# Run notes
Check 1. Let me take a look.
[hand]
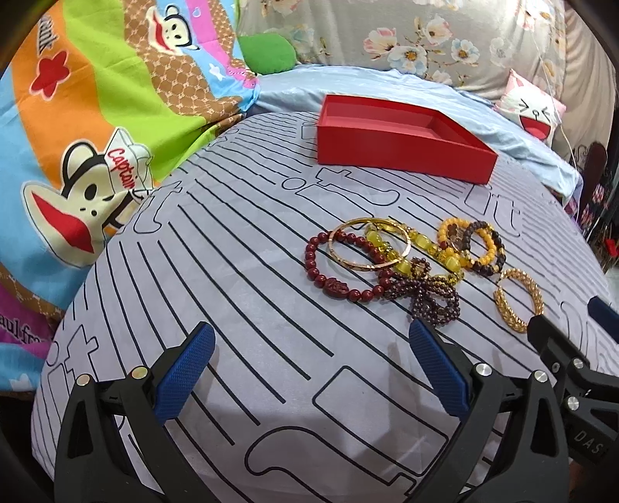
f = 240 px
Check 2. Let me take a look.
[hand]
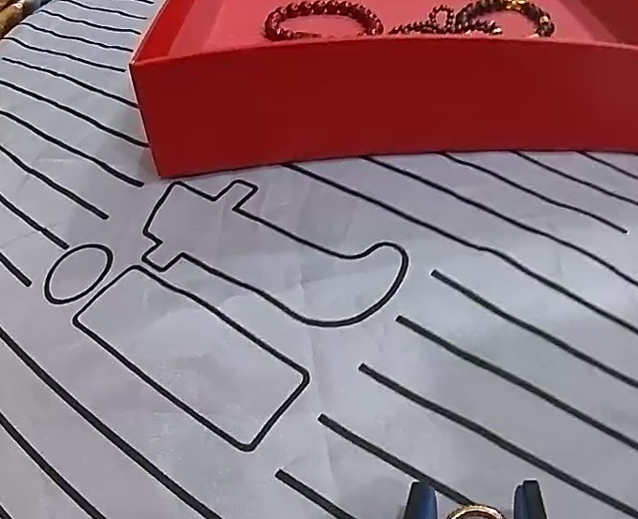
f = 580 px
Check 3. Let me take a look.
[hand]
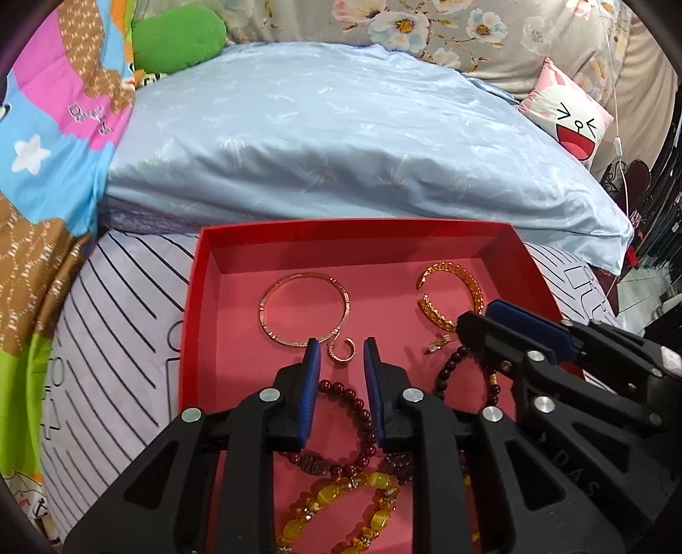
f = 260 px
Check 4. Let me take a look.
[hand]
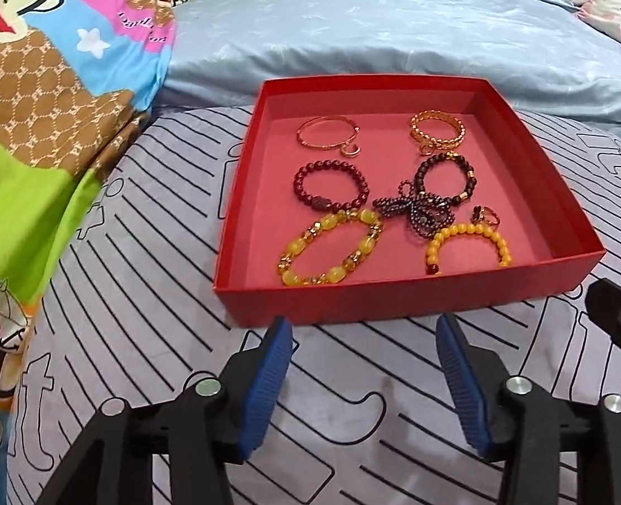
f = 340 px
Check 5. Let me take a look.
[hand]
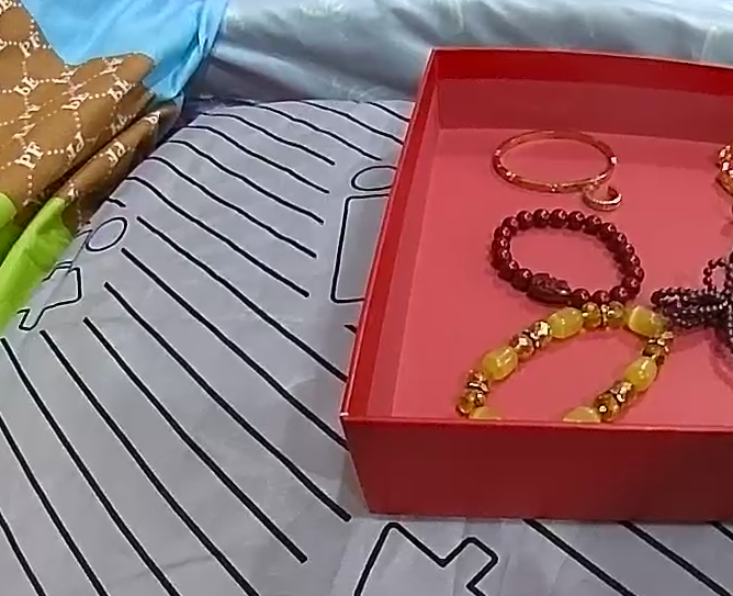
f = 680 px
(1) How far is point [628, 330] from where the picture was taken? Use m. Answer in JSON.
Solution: {"value_m": 0.24}
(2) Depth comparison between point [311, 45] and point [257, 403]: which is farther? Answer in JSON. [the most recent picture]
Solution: {"value": "point [311, 45]"}
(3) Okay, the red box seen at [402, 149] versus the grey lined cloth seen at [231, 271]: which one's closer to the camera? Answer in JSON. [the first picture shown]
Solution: {"value": "grey lined cloth"}
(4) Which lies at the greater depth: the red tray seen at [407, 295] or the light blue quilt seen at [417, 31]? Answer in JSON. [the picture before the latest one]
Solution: {"value": "light blue quilt"}
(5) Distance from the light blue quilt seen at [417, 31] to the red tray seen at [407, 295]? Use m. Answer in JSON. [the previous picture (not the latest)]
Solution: {"value_m": 0.46}
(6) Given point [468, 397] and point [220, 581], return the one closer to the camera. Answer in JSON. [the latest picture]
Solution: {"value": "point [220, 581]"}
